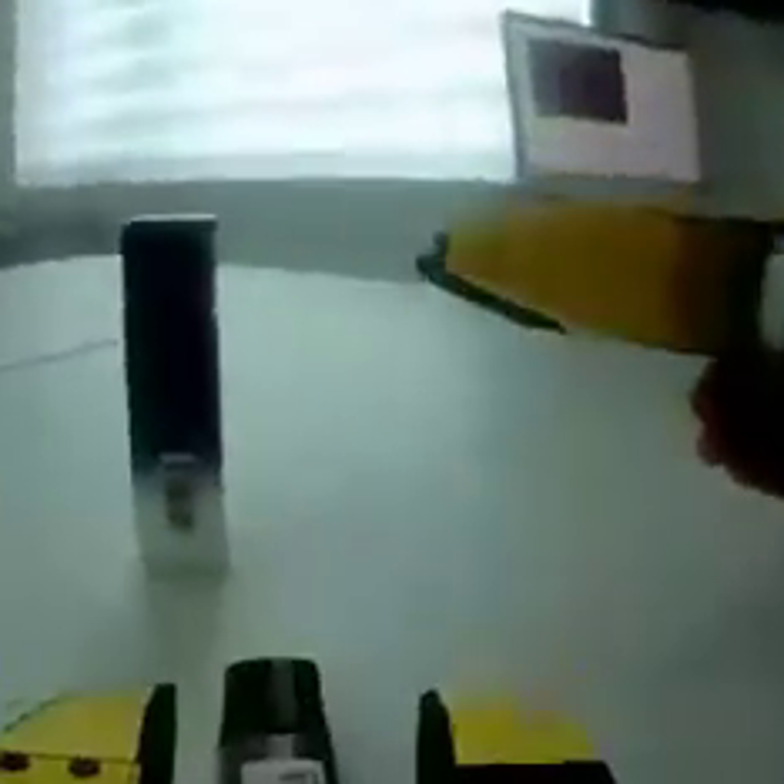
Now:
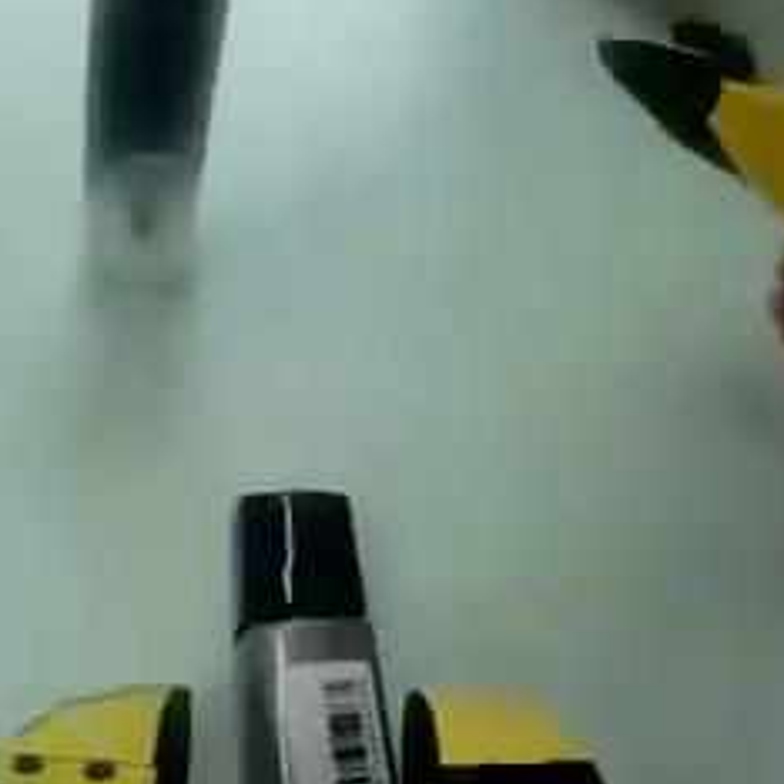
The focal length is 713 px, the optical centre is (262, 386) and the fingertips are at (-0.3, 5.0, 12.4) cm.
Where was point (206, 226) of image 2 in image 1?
[237, 513]
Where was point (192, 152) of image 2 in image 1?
[209, 453]
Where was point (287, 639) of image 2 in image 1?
[251, 750]
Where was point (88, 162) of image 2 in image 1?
[133, 475]
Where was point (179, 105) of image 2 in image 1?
[192, 414]
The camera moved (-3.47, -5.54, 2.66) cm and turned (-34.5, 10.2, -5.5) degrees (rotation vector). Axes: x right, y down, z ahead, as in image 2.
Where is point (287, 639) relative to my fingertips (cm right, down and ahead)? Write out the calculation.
Same point in image 1: (251, 750)
Lens distortion: too large to triangulate
Depth by eye ≈ 12.2 cm
Right of the camera ≈ 0.5 cm
Down from the camera ≈ 4.5 cm
Offset = (right, down, depth) − fingertips = (0.5, 4.5, 12.2) − (-0.3, 5.0, 12.4) = (0.8, -0.5, -0.2) cm
Would closing now pinch that exact spot? yes
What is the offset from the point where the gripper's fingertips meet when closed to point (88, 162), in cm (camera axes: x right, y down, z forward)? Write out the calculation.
Same point in image 1: (133, 475)
Lens distortion: too large to triangulate
Depth by eye ≈ 16.4 cm
Right of the camera ≈ -4.2 cm
Down from the camera ≈ -5.5 cm
Offset = (right, down, depth) − fingertips = (-4.2, -5.5, 16.4) − (-0.3, 5.0, 12.4) = (-3.9, -10.5, 4.0) cm
Would closing now pinch that exact spot? no
